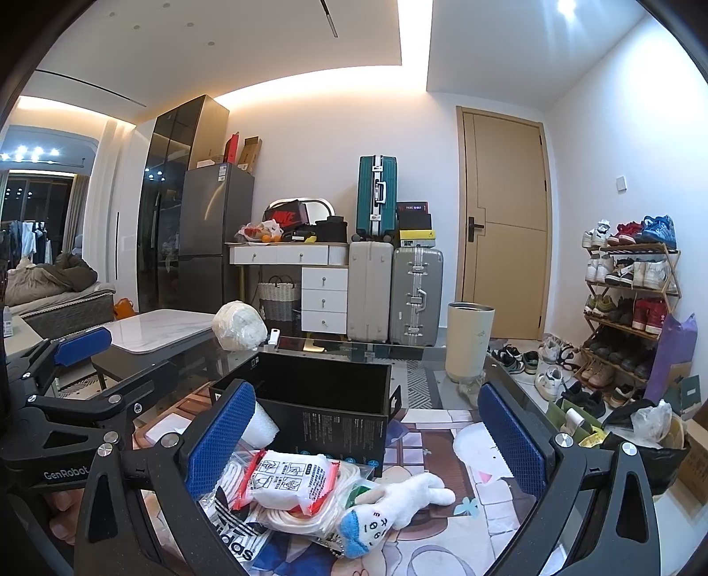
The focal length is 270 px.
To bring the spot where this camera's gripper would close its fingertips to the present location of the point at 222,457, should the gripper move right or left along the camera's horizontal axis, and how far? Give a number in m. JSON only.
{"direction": "left", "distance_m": 0.050}

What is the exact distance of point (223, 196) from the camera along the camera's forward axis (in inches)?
70.94

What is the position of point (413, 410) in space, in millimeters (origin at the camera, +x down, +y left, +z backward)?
(140, -63, -346)

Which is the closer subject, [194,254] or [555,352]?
[555,352]

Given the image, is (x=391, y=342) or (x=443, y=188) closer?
(x=391, y=342)

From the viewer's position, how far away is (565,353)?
152.7 centimetres

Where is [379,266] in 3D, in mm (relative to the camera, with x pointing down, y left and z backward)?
(-269, -80, -1812)

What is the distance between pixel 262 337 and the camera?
0.585 meters

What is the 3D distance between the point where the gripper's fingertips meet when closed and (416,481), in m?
0.108

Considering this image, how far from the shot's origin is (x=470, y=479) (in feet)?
0.689

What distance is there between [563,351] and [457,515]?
1928mm

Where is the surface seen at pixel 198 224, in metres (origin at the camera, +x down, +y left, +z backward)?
(-0.679, 1.393, -1.858)

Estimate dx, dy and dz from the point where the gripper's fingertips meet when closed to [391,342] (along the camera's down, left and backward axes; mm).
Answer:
(212, -171, -1759)

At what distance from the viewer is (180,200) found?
1.943 m

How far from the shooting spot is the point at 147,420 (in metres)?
0.239

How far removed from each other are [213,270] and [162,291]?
32.80 inches

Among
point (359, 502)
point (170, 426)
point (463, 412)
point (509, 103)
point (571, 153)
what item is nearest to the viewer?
point (359, 502)

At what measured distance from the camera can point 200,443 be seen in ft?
0.204

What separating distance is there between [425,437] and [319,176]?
2.377 meters

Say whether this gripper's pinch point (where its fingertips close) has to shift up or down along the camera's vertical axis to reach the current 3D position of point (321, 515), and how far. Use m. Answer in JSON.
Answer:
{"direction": "down", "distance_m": 0.097}

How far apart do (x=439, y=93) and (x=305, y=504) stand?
287.2cm

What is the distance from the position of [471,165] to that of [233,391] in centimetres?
250.5

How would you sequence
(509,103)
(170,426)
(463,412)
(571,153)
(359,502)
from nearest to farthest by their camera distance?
(359,502) < (170,426) < (463,412) < (571,153) < (509,103)

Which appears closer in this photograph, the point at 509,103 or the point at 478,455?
the point at 478,455

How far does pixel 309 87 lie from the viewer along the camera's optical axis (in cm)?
203.2

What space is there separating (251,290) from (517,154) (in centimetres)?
274.0

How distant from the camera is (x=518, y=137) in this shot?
1.895 meters
